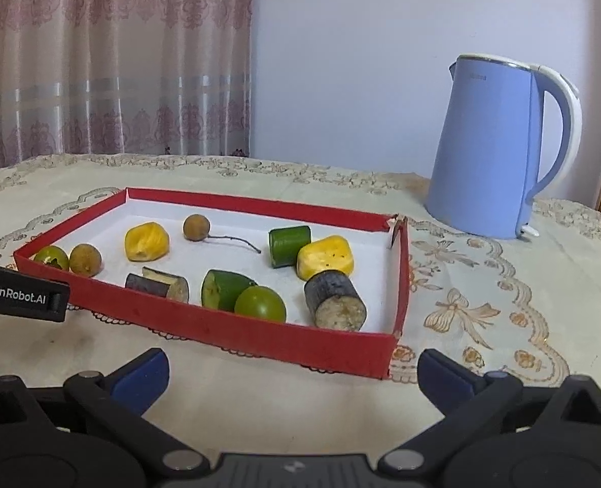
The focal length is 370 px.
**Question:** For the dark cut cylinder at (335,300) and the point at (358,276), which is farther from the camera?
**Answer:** the point at (358,276)

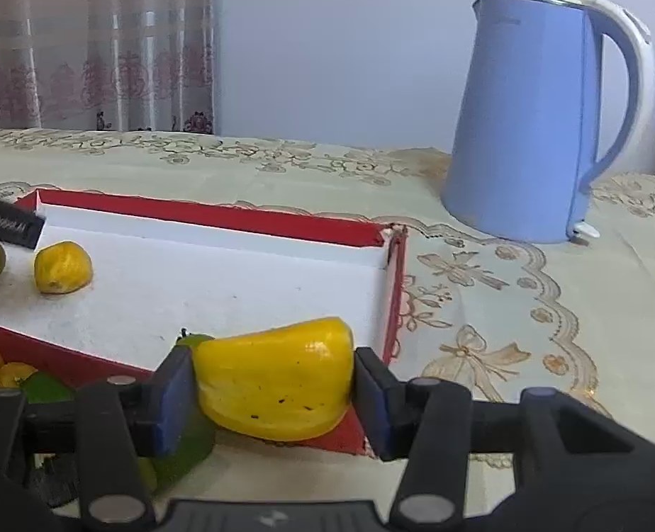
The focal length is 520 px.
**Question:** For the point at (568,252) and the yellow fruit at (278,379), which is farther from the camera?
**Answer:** the point at (568,252)

